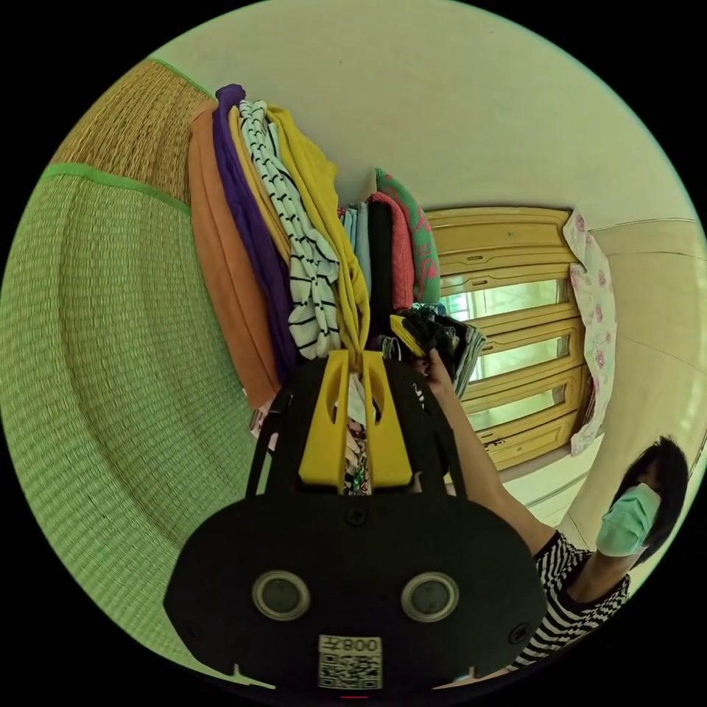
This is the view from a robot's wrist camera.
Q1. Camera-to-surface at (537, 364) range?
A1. 1.60 meters.

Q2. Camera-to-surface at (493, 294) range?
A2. 1.58 meters.

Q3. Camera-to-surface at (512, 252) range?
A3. 1.43 meters.

